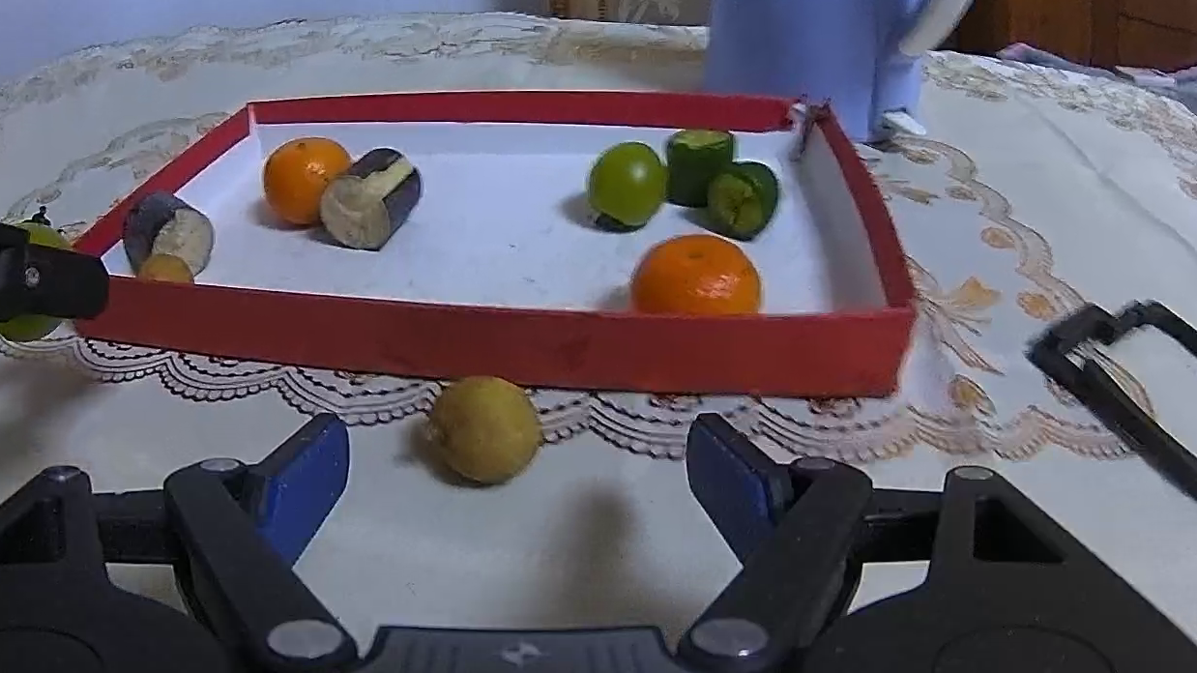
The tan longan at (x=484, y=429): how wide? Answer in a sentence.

The physical width of the tan longan at (x=484, y=429) comes out to 3.2 cm.

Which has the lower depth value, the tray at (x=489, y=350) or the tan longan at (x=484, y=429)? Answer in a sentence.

When the tray at (x=489, y=350) and the tan longan at (x=484, y=429) are compared by distance to the camera, the closer is the tan longan.

